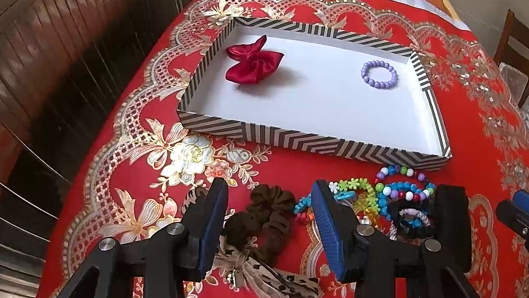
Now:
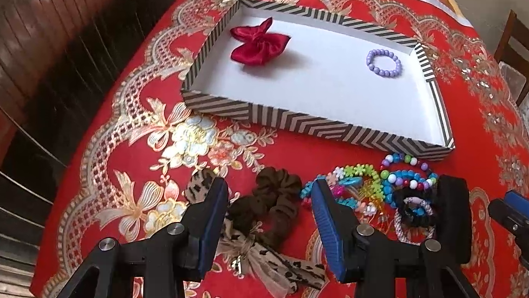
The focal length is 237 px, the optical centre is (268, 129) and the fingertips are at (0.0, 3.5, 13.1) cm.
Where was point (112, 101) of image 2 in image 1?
[113, 121]
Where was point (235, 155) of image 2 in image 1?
[231, 172]
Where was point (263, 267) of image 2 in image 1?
[256, 281]
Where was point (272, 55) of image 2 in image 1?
[266, 73]
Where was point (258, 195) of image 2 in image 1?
[252, 211]
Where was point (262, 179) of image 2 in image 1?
[256, 196]
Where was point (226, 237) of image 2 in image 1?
[221, 252]
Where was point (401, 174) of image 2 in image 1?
[397, 186]
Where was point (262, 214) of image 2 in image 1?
[256, 230]
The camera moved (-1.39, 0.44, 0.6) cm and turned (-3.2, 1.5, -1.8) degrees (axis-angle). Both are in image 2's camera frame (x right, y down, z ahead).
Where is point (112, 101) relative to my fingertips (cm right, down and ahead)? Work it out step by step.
In image 1: (113, 121)
Lens distortion: too large to triangulate
Depth by eye ≈ 27.4 cm
Right of the camera ≈ -21.6 cm
Down from the camera ≈ -3.9 cm
From the fingertips = (right, down, depth) - fingertips = (-21.6, -3.9, 27.4) - (0.0, 3.5, 13.1) = (-21.6, -7.4, 14.3) cm
Would the fingertips close on that exact spot? no
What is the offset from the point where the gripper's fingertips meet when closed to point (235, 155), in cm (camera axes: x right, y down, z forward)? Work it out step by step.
In image 1: (231, 172)
Lens distortion: too large to triangulate
Depth by eye ≈ 24.5 cm
Right of the camera = (x - centre x) · depth / focal length = (235 - 268) · 24.5 / 237 = -3.4 cm
Down from the camera = (y - centre y) · depth / focal length = (155 - 129) · 24.5 / 237 = 2.7 cm
From the fingertips = (right, down, depth) - fingertips = (-3.4, 2.7, 24.5) - (0.0, 3.5, 13.1) = (-3.4, -0.8, 11.4) cm
Would the fingertips close on that exact spot? no
